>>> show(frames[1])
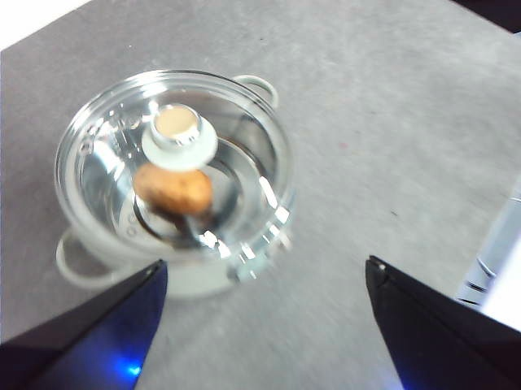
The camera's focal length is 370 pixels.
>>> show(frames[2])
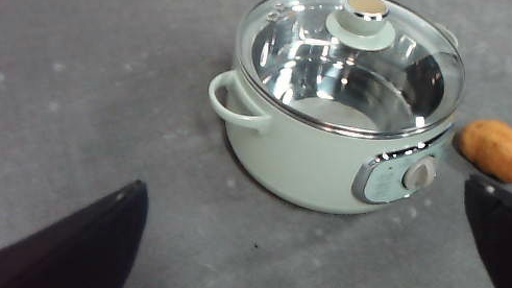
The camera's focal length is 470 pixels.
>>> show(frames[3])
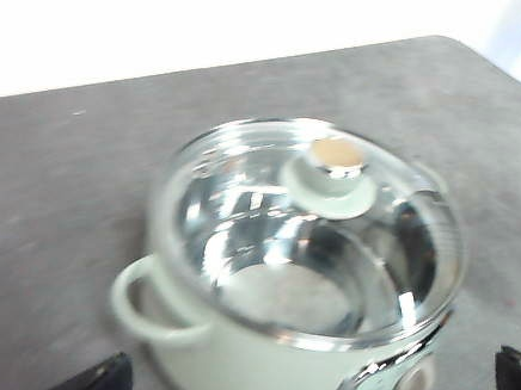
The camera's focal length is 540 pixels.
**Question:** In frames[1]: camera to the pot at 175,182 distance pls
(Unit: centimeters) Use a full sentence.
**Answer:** The pot at 175,182 sits 40.5 cm from the camera.

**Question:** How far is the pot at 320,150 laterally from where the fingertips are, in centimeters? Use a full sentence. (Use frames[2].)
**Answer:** With respect to the gripper tips, the lateral displacement of the pot at 320,150 is 1.2 cm to the right.

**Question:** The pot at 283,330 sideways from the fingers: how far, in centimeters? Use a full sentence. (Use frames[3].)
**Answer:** The horizontal offset in the image from the tool tip to the pot at 283,330 is 1.9 cm to the left.

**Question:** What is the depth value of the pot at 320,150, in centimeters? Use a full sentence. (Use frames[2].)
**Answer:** The pot at 320,150 lies at roughly 41.6 cm from the camera.

